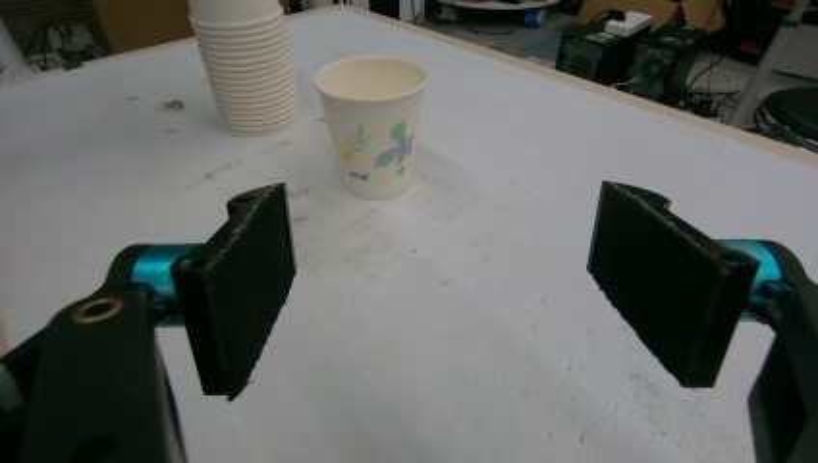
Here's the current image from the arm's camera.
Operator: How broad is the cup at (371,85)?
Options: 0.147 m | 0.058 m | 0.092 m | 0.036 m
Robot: 0.058 m
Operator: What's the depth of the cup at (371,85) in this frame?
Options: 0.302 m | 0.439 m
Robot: 0.302 m
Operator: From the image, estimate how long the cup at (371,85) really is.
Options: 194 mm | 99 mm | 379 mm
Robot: 99 mm
